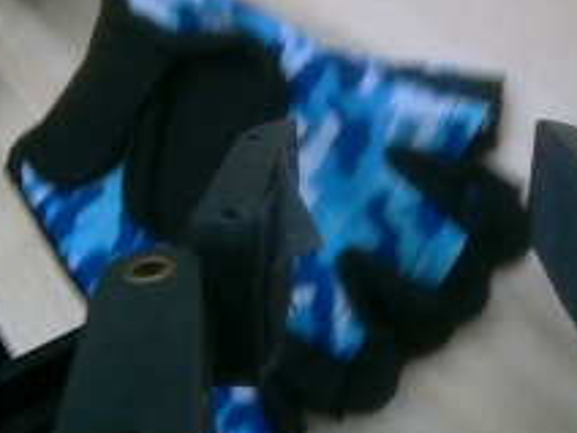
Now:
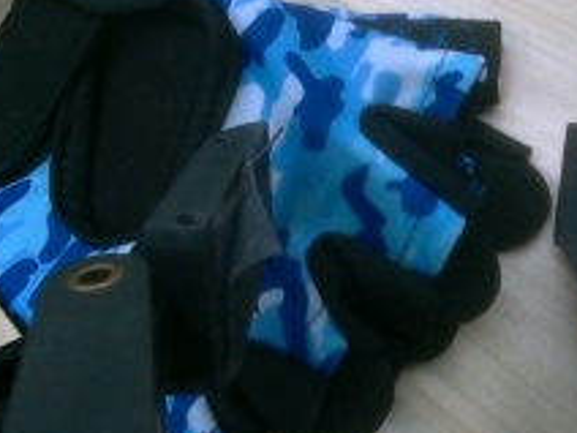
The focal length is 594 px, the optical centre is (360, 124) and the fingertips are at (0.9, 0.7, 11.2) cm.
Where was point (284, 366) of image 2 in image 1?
[311, 353]
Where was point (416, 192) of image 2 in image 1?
[426, 215]
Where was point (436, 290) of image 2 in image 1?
[438, 296]
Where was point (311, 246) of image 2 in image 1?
[339, 256]
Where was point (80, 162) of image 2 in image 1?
[147, 172]
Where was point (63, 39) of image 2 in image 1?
[137, 72]
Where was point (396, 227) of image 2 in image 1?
[408, 244]
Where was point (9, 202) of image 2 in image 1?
[87, 203]
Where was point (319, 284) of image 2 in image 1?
[344, 285]
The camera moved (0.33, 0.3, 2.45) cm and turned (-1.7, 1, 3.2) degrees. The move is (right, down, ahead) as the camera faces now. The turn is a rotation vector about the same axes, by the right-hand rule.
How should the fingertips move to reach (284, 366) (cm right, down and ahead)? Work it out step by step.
Match in image 1: (311, 353)
Lens distortion: small
Without the rotation = (311, 353) rotated by (1.7, -1, -3.2) degrees = (313, 336)
Disparity in y = 336 - 366 = -30 px
Pixels from centre = 336 - 124 = 212 px
Depth = (focal length · move down - pixels from centre · move ahead) / disparity = (594 · 0.3 - 212 · 2.45) / (-30) = (178.2 - 519.4) / (-30) = -341.2 / (-30) = 11.4 cm
Right of the camera = (x - centre x) · depth / focal length = (284 - 360) · 11.4 / 594 = -1.5 cm
Down from the camera = (y - centre y) · depth / focal length = (366 - 124) · 11.4 / 594 = 4.6 cm
From the fingertips = (right, down, depth) - fingertips = (-1.5, 4.6, 11.4) - (0.9, 0.7, 11.2) = (-2.4, 3.9, 0.2) cm
Between the fingers? no
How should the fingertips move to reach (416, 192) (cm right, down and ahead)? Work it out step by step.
Match in image 1: (426, 215)
Lens distortion: small
Without the rotation = (426, 215) rotated by (1.7, -1, -3.2) degrees = (420, 193)
Disparity in x = 420 - 416 = 4 px, too small to triangulate
Depth ≈ 10.8 cm
Right of the camera = (x - centre x) · depth / focal length = (416 - 360) · 10.8 / 594 = 1.0 cm
Down from the camera = (y - centre y) · depth / focal length = (192 - 124) · 10.8 / 594 = 1.2 cm
From the fingertips = (right, down, depth) - fingertips = (1.0, 1.2, 10.8) - (0.9, 0.7, 11.2) = (0.1, 0.5, -0.4) cm
Between the fingers? yes
